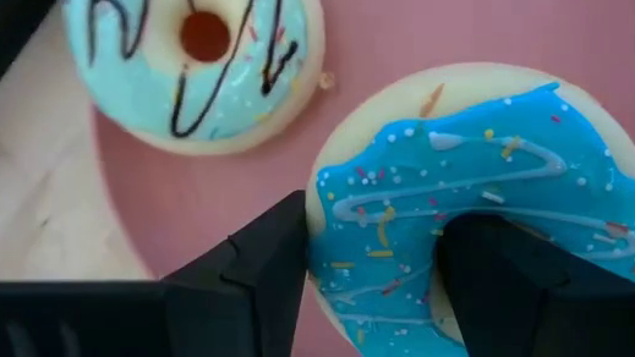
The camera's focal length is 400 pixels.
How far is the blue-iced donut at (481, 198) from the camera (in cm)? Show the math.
Actual span ≈ 7.3 cm
Opposite edges: (310, 266), (631, 139)
Span in pixels = √((631 - 310)² + (266 - 139)²) = 345 px
Distance = focal length · actual span / span in pixels = 400 · 7.3 / 345 = 8.5 cm
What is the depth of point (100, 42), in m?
0.123
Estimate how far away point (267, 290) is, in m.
0.065
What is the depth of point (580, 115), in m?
0.075
